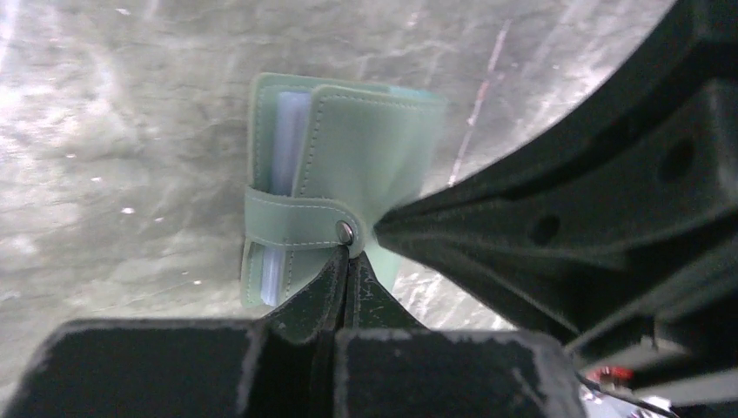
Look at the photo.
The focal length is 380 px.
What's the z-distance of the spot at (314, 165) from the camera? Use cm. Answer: 13.1
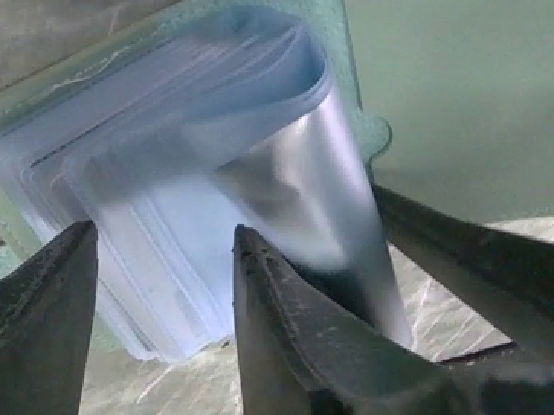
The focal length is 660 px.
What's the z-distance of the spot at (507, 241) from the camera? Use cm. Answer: 14.8
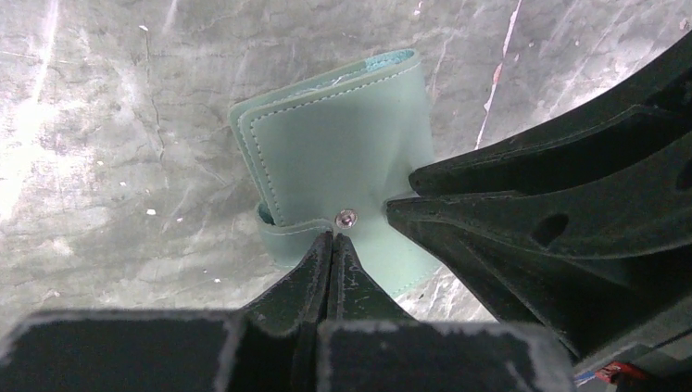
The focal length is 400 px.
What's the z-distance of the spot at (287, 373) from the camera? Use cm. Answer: 4.9
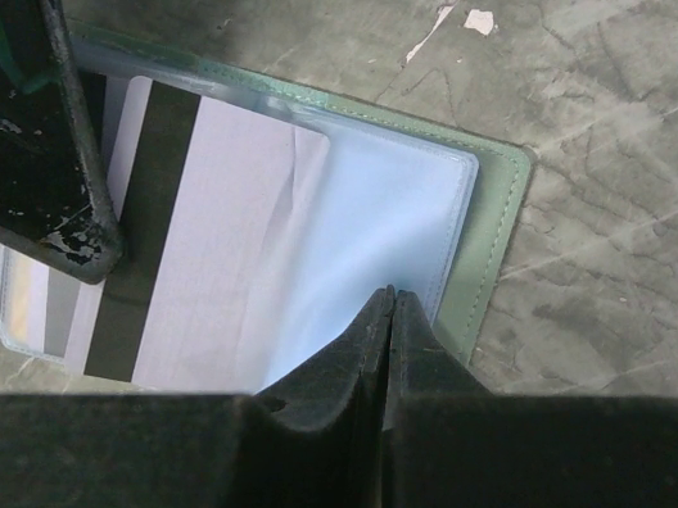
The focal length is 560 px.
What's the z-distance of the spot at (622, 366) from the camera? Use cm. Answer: 13.9
